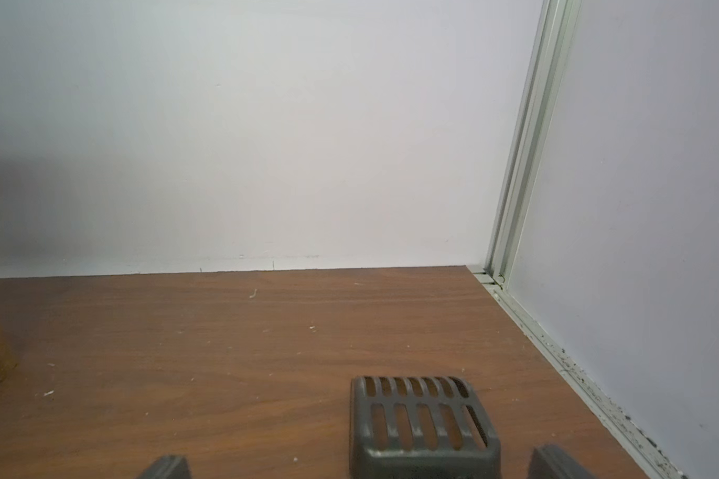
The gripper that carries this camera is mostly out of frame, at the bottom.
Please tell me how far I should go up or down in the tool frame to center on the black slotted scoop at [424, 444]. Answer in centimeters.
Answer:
Shift 9.7 centimeters down.
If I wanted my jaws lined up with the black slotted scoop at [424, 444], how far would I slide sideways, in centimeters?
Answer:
About 4.5 centimeters to the right, I think.
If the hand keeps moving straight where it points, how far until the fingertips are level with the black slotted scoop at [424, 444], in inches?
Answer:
3.4 inches from the fingertips.
